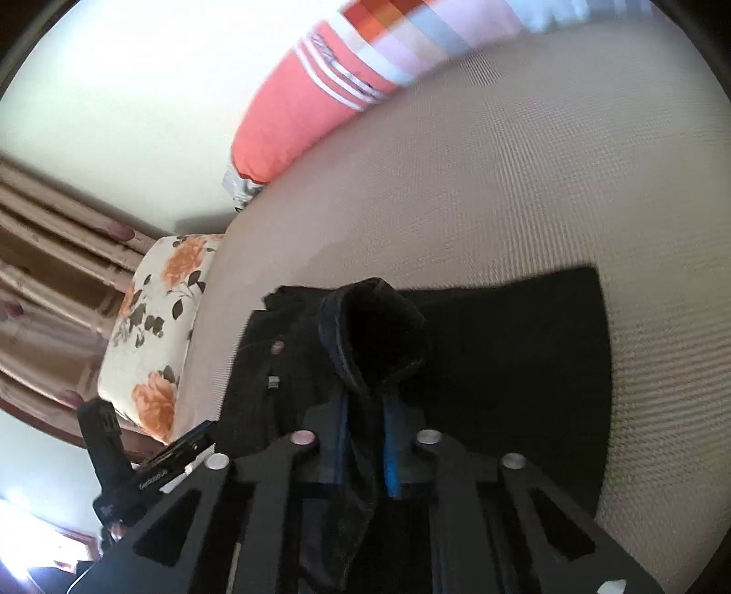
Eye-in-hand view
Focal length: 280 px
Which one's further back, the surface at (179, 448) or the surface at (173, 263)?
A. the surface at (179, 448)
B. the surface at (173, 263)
B.
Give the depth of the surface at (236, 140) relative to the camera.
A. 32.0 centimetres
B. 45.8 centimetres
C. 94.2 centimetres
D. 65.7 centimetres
B.
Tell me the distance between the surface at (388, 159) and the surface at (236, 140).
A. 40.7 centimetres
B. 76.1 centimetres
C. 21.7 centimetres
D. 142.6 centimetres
A.
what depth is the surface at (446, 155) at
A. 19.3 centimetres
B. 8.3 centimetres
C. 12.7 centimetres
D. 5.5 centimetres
A.
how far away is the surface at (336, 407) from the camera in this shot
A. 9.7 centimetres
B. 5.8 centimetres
A.
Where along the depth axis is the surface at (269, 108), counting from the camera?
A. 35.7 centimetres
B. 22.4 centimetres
A.
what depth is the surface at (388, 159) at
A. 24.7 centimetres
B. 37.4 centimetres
A.
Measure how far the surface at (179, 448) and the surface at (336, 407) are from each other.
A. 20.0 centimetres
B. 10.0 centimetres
A.
